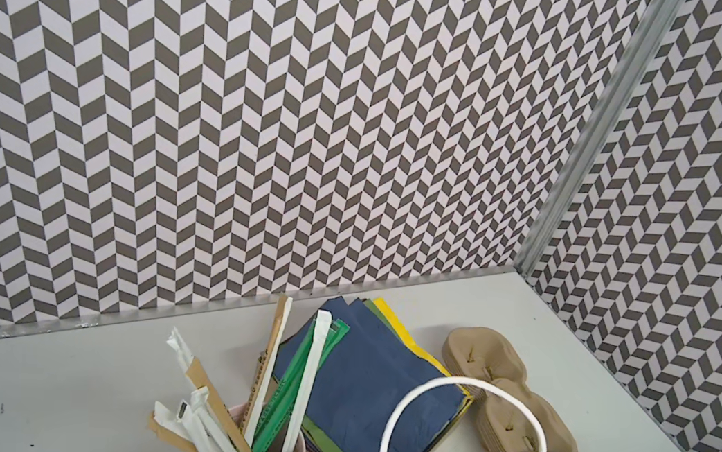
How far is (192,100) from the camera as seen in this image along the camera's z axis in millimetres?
523

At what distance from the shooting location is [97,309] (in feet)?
2.003

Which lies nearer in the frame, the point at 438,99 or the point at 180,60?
the point at 180,60

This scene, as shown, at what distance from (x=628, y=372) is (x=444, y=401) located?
18.48 inches

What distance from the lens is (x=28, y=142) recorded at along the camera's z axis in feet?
1.527

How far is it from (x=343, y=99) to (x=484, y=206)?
37.8 centimetres

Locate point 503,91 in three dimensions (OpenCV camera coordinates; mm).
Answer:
(218, -192, 740)

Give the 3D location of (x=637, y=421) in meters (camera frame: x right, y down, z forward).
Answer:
(0.432, 0.288, 0.763)

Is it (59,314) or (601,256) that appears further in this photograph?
(601,256)

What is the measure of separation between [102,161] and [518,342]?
69.4cm

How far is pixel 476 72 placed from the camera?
0.696m

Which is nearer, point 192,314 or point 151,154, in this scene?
point 151,154

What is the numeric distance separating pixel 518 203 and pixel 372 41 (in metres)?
0.460

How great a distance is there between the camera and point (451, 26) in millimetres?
632

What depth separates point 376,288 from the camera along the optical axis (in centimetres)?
85.7

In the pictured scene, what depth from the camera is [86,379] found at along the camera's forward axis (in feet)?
1.765

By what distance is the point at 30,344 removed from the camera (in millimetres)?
551

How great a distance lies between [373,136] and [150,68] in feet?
1.021

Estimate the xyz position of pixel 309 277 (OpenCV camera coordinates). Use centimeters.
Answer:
(-8.5, 8.3, 77.0)

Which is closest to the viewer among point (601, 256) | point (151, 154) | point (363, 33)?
point (151, 154)

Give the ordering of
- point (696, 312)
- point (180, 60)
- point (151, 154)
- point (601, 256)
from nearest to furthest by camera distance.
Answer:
point (180, 60), point (151, 154), point (696, 312), point (601, 256)

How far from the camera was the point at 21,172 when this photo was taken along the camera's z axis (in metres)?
0.477

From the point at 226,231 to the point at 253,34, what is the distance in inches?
10.00
